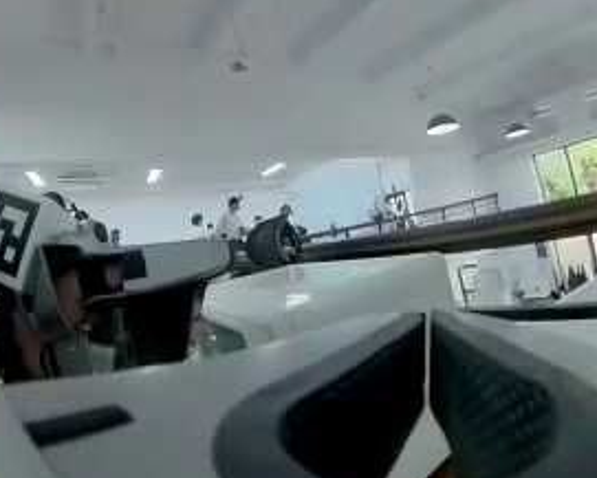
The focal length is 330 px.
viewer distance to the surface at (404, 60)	441.8 cm
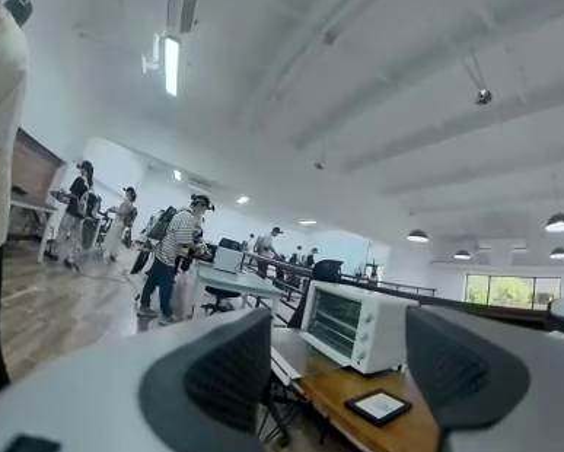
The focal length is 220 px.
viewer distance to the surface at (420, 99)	249.4 cm
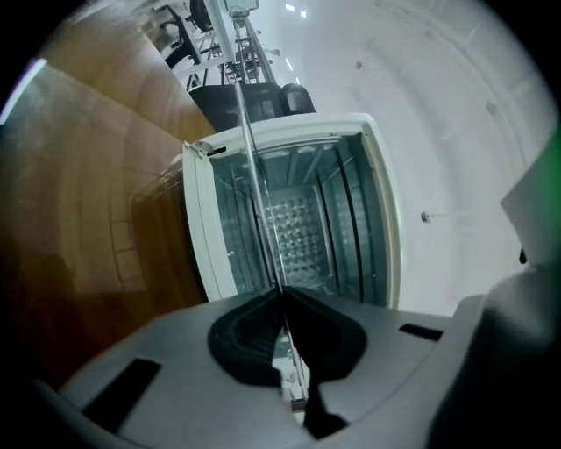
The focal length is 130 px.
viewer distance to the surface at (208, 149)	14.3 cm
